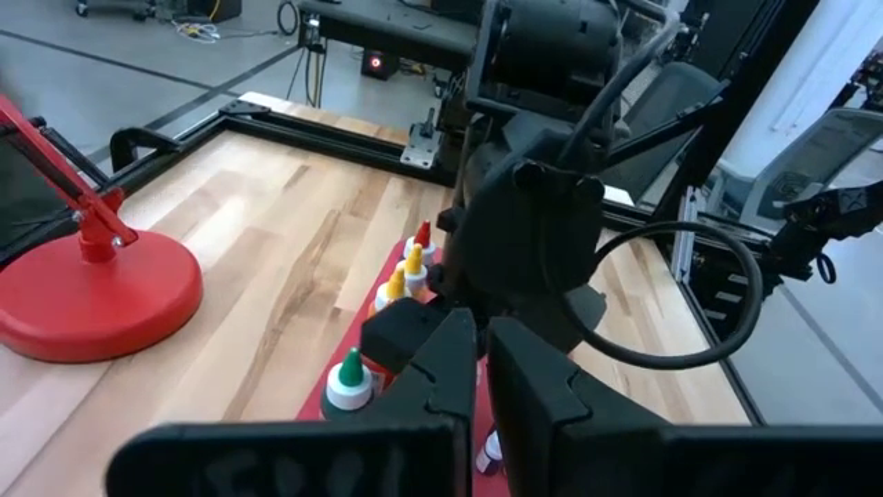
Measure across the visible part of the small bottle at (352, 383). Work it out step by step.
True size ≈ 2.7 cm
Opposite edges: (327, 383), (371, 383)
Apparent size = 371 - 327 = 44 px
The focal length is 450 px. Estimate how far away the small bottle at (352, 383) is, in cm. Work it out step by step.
Distance = focal length * true size / apparent size = 450 * 2.7 / 44 = 27.6 cm
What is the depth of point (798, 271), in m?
0.758
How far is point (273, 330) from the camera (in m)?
0.410
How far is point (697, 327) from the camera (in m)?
0.579
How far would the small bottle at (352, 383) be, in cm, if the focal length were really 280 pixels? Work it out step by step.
Distance = focal length * true size / apparent size = 280 * 2.7 / 44 = 17.2 cm
